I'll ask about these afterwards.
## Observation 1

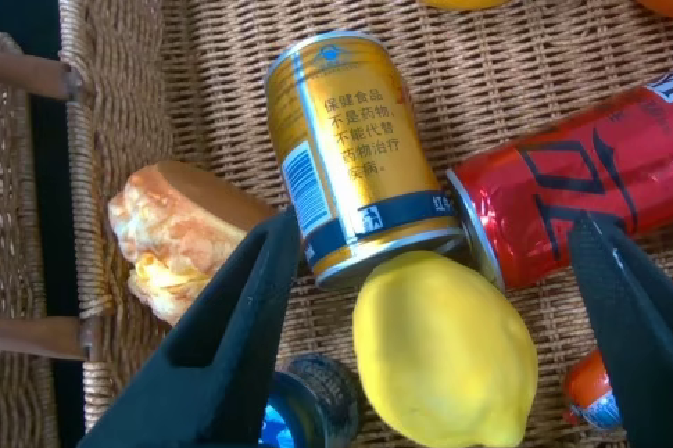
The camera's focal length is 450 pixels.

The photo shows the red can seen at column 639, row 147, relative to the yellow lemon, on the right.
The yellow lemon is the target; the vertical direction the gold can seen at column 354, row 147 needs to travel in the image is down.
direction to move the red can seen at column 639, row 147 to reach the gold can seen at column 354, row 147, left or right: left
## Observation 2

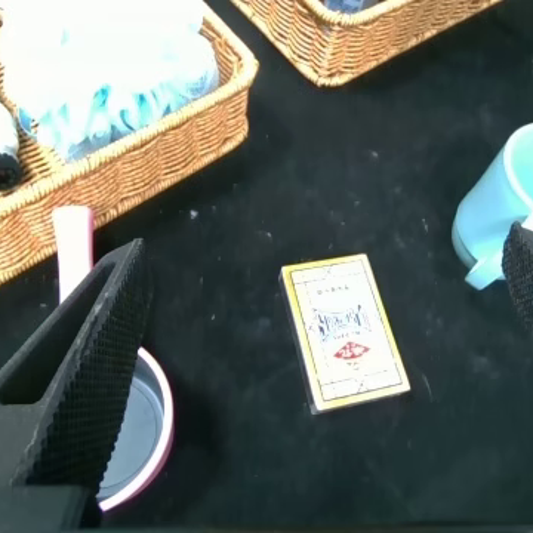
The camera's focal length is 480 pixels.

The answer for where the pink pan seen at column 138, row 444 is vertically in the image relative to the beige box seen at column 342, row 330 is down.
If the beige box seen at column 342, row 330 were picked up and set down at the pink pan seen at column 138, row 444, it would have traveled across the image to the left.
